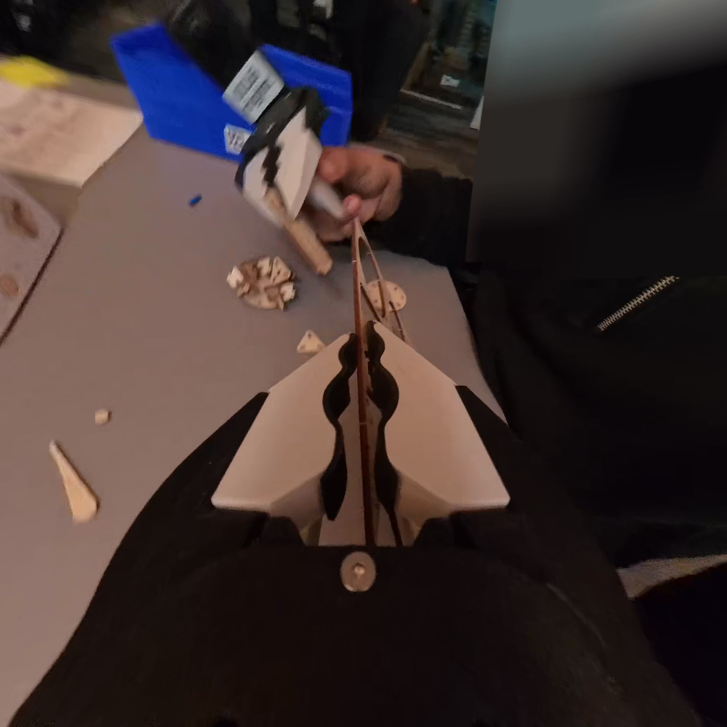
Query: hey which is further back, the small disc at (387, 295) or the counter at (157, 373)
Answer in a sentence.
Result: Between the small disc at (387, 295) and the counter at (157, 373), the more distant from the lens is the small disc.
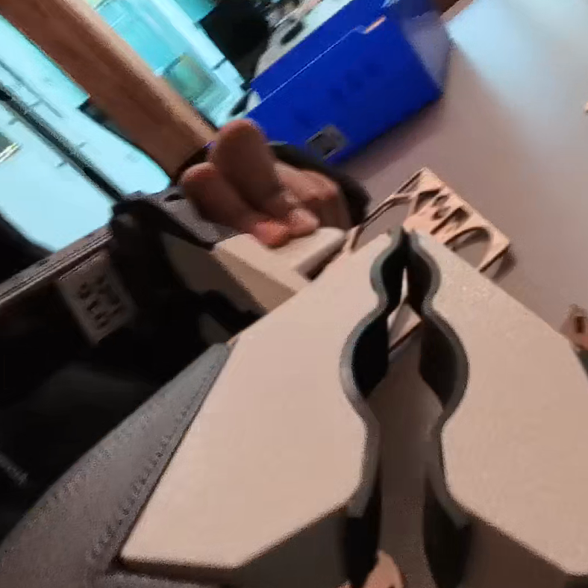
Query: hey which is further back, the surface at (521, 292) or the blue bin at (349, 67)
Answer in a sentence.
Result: Between the surface at (521, 292) and the blue bin at (349, 67), the more distant from the lens is the blue bin at (349, 67).
